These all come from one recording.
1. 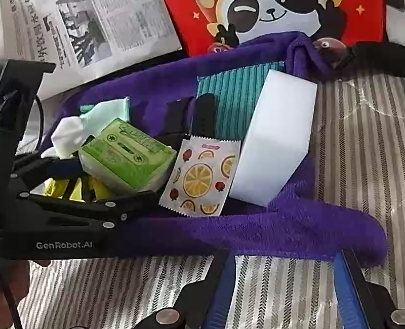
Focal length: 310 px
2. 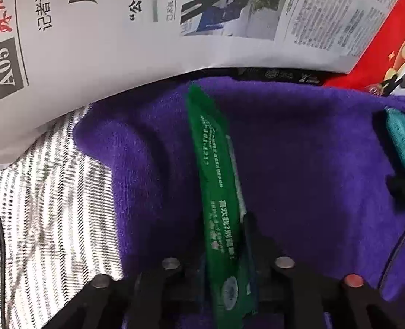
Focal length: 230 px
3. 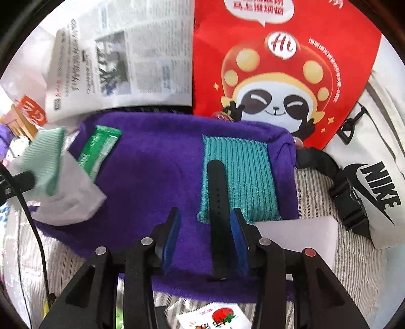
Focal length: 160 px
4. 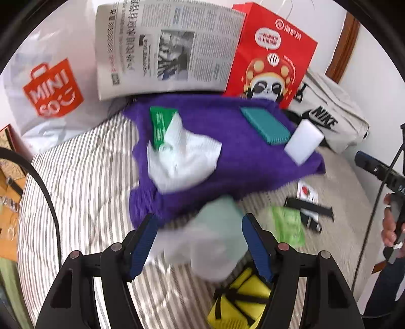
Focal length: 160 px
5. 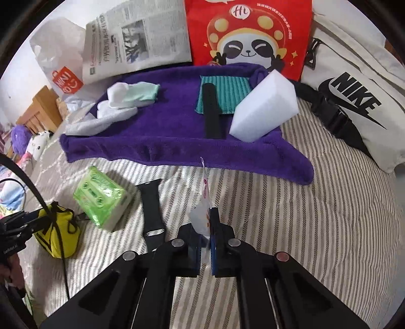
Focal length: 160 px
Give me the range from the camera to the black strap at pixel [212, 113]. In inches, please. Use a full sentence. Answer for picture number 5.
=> In camera coordinates, the black strap at pixel [212, 113] has a depth of 7.8 inches.
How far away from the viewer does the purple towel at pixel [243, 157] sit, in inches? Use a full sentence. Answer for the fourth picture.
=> The camera depth at the purple towel at pixel [243, 157] is 9.9 inches.
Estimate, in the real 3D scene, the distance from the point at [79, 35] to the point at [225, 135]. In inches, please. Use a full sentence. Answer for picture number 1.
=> The point at [79, 35] and the point at [225, 135] sit about 10.6 inches from each other.
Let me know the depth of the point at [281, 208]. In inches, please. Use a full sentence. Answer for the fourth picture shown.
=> The distance from the camera to the point at [281, 208] is 7.2 inches.
